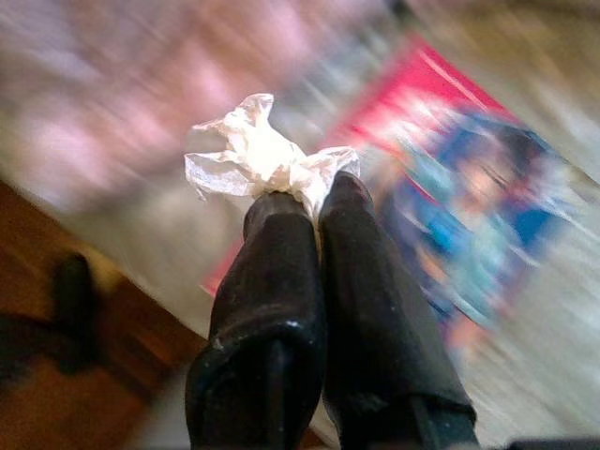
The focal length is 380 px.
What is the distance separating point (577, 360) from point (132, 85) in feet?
0.988

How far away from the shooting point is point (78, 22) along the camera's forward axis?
0.558 ft

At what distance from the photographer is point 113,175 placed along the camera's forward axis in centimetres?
19.1

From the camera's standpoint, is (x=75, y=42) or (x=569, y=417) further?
(x=569, y=417)

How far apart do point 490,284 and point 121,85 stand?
0.741 ft

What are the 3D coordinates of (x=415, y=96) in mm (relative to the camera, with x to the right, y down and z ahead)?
(68, -74, 218)

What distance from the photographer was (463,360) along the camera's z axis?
0.219 metres

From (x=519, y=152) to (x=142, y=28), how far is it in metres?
0.213

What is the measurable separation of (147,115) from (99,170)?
0.037m

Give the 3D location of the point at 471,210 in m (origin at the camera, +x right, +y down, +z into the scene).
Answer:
(0.099, -0.008, 0.216)

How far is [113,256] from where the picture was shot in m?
0.231

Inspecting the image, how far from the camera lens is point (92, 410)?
2.738 feet

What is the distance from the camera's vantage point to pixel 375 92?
0.713 feet

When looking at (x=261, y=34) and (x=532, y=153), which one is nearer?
(x=261, y=34)

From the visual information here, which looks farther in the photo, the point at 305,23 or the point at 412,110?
the point at 412,110

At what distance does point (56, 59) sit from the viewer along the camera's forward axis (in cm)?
17.8

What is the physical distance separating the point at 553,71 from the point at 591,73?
0.084 ft

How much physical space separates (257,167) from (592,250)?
0.242 metres

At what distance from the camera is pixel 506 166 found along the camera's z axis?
0.713 ft

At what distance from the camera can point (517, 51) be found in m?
0.232

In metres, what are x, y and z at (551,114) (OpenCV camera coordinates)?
(0.157, -0.068, 0.232)
